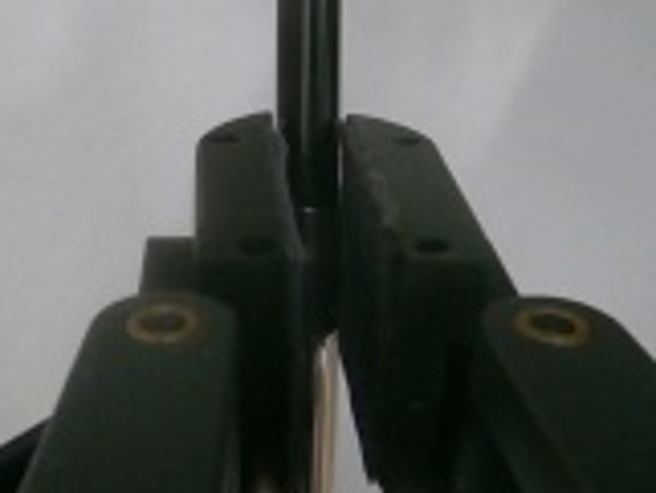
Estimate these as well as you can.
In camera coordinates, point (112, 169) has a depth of 17.8 cm.
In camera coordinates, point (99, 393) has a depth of 6.9 cm.
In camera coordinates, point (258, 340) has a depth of 8.5 cm.
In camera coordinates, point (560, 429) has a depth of 6.7 cm.
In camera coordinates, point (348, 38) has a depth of 19.6 cm.
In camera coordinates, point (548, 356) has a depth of 7.6 cm.
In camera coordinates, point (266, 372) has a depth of 8.6 cm.
